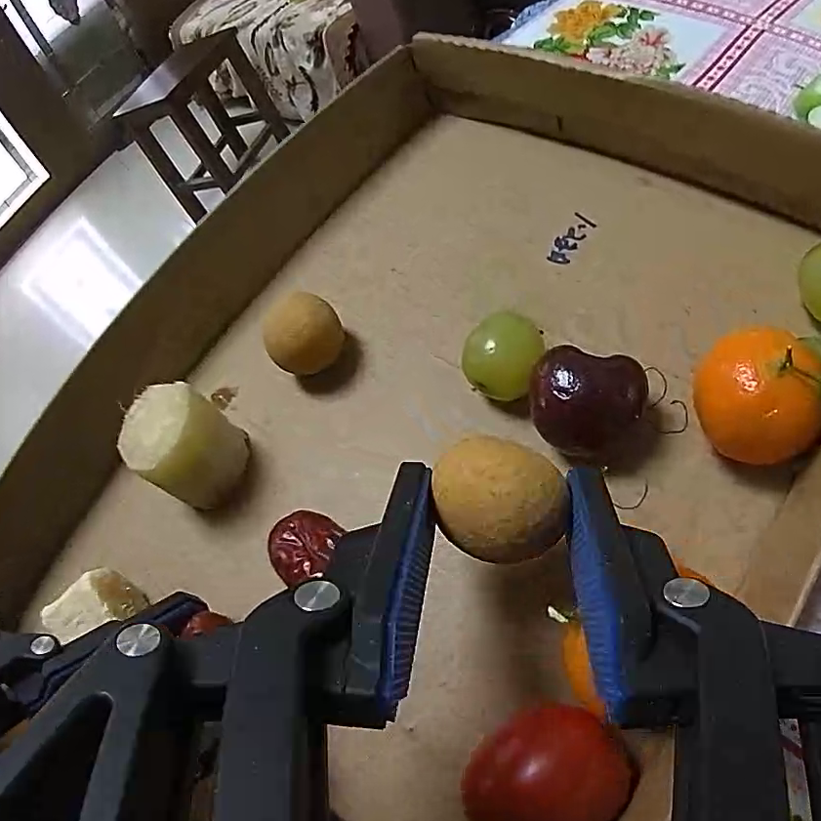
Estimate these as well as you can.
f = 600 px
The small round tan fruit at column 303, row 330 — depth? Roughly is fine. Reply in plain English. The range from the camera to the small round tan fruit at column 303, row 330 is 0.17 m.
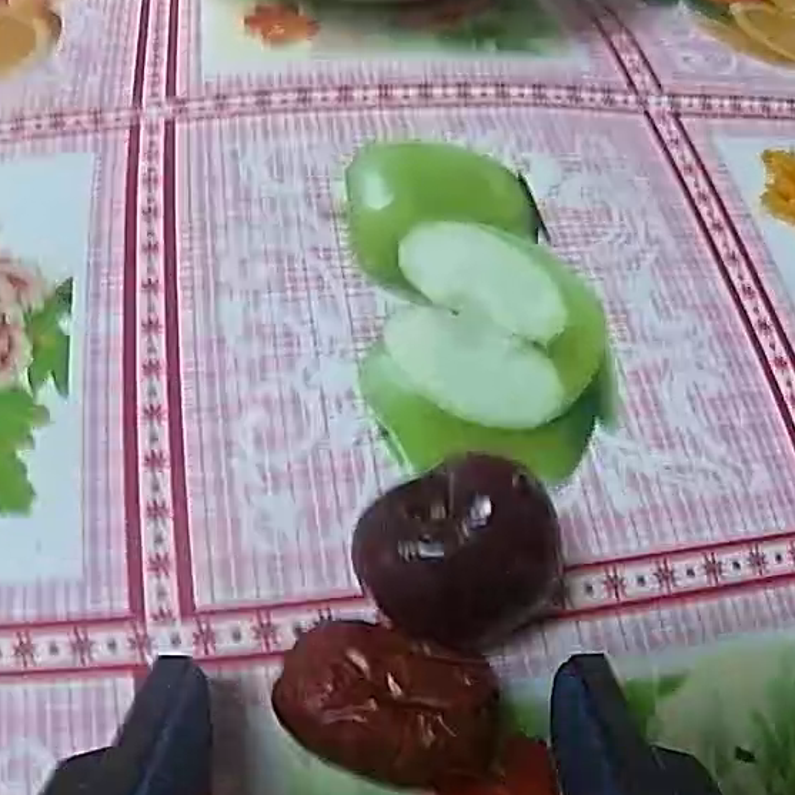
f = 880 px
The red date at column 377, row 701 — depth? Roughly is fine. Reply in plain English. The range from the camera to the red date at column 377, row 701 is 0.11 m.
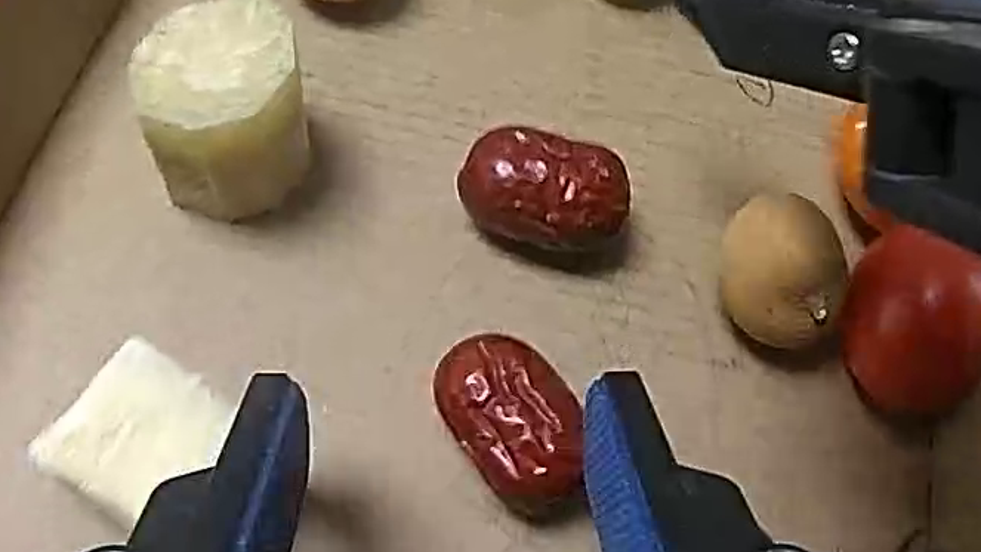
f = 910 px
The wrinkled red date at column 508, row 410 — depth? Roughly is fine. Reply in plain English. The range from the camera to the wrinkled red date at column 508, row 410 is 0.14 m.
